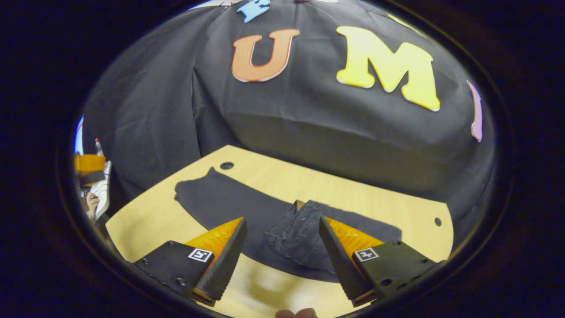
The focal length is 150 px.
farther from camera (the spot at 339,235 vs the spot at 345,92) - The spot at 345,92
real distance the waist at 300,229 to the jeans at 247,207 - 146 millimetres
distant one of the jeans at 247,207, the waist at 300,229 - The jeans
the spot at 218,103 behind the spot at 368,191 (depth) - 178 millimetres
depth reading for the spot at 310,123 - 456 millimetres
